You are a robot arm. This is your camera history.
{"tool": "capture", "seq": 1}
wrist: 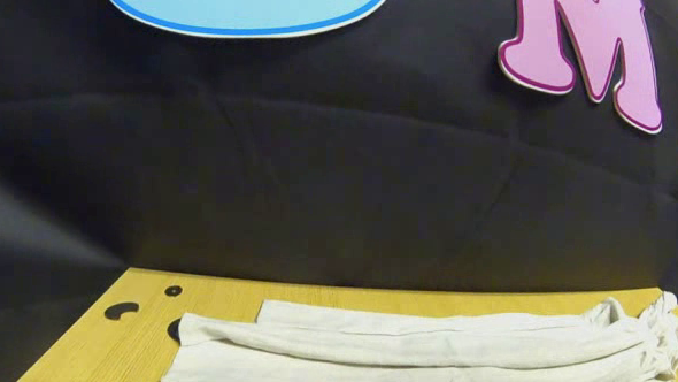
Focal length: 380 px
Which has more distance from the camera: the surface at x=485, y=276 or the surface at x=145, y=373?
The surface at x=485, y=276.
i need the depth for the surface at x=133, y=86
30.4 centimeters.
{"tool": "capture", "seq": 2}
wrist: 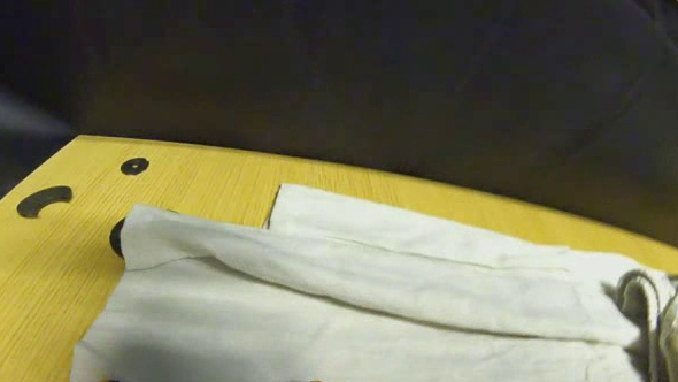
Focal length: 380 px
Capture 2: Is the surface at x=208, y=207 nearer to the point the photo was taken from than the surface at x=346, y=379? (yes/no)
No.
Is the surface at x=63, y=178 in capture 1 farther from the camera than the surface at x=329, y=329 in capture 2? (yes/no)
Yes.
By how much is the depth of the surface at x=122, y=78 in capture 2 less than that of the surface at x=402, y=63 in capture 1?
11.3 centimeters.
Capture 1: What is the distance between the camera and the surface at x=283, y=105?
33.6 centimeters.
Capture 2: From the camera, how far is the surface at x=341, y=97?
24.3 centimeters.
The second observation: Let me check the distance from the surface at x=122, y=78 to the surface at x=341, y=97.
15.3 centimeters.
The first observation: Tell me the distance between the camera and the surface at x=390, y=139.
36.7 centimeters.
